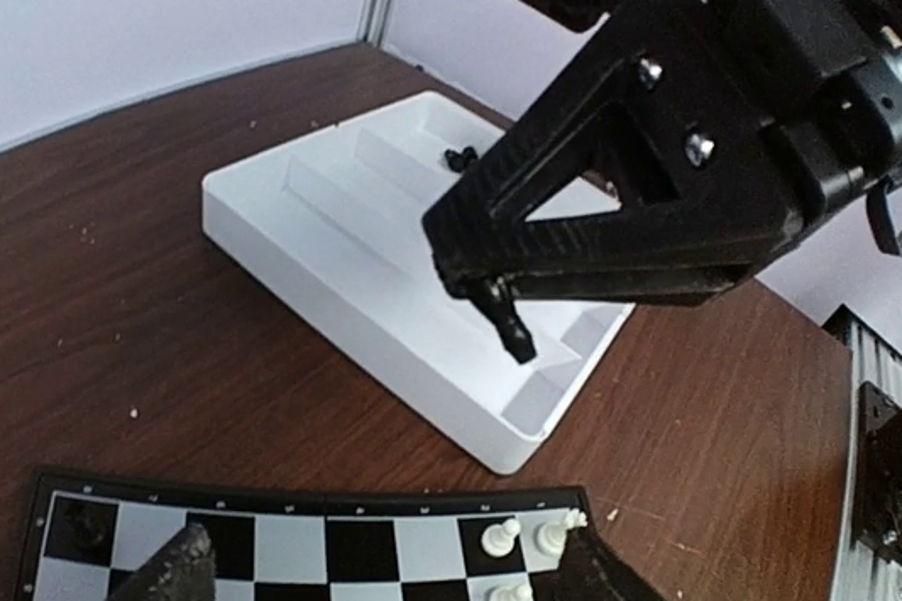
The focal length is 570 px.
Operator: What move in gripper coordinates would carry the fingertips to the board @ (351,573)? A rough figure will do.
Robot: Left: 1 inch; down: 5 inches; forward: 3 inches.
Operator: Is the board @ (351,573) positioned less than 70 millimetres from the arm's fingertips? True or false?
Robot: False.
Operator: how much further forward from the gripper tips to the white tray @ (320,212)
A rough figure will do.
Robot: Approximately 13 inches.
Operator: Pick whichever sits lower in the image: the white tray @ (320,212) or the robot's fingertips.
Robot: In the image, the robot's fingertips appear lower than the white tray @ (320,212).
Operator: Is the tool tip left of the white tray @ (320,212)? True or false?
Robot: False.
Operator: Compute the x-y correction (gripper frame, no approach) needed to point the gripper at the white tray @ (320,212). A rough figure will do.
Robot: Left: 2 inches; down: 2 inches.
